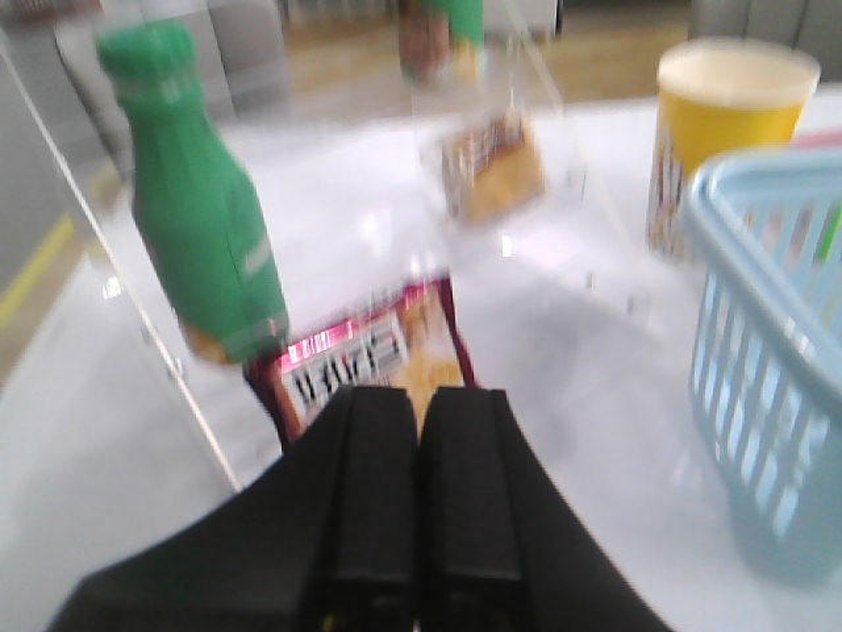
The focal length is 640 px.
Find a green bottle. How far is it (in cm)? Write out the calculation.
Location: (198, 213)
Edges: (122, 29), (256, 354)
Size in pixels = √((256 - 122)² + (354 - 29)²) = 352 px
Physical size ≈ 18.7 cm
Distance = focal length × physical size / size in pixels = 640 × 18.7 / 352 = 34.0 cm
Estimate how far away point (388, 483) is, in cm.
8.8
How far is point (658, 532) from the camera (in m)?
0.409
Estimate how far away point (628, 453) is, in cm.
45.6
